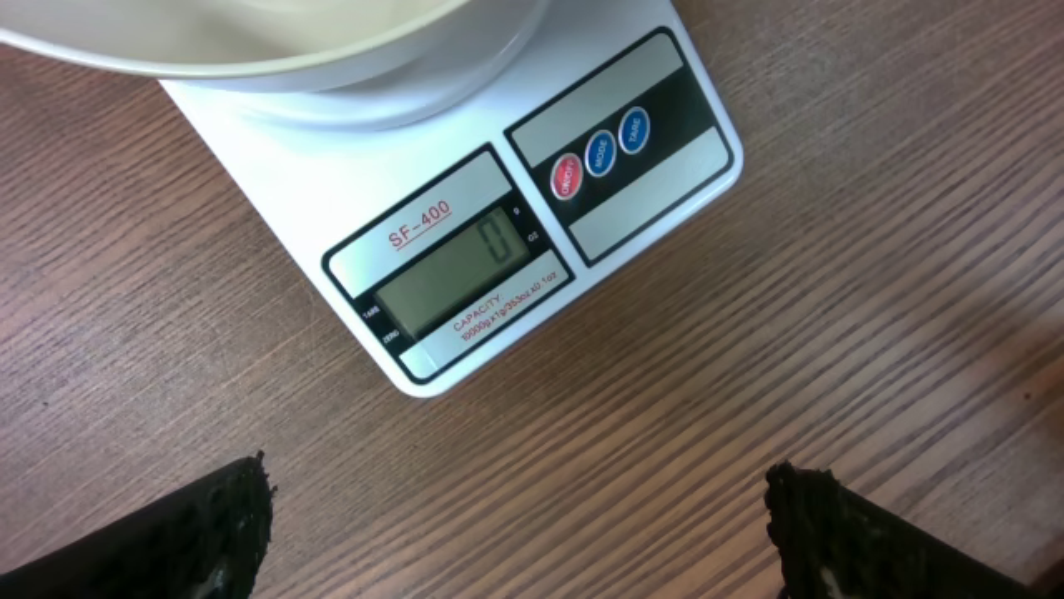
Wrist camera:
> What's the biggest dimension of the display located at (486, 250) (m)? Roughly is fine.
Approximately 0.05 m.
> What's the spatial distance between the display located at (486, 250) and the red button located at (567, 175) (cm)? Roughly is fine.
approx 4 cm
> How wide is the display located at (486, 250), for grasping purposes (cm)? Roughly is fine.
roughly 2 cm
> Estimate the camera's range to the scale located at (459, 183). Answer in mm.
Somewhere near 177 mm.
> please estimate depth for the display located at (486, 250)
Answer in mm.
The depth is 184 mm.
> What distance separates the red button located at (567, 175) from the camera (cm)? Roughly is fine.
The depth is 18 cm.
